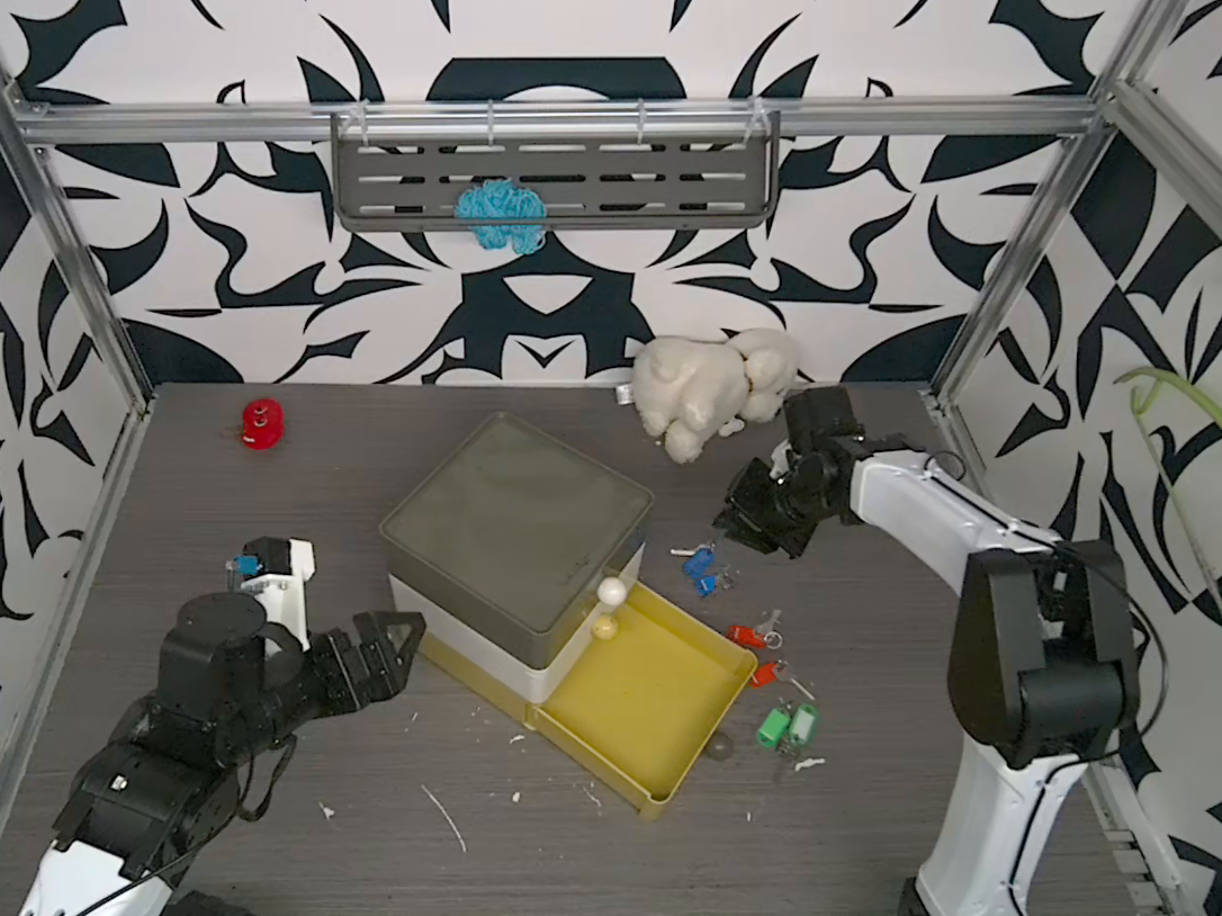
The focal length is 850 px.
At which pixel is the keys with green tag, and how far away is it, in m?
(776, 721), 0.914 m
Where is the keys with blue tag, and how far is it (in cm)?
(698, 560), 104.9 cm
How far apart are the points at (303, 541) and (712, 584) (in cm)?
53.2
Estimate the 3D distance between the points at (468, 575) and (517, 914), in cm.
32.1
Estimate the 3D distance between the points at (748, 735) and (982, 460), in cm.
59.1
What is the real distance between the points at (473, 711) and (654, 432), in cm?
46.3
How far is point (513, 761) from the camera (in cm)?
89.3
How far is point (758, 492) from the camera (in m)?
0.893
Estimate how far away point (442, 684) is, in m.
0.945
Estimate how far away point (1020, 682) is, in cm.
53.0
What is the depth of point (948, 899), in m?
0.643
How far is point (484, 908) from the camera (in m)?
0.797
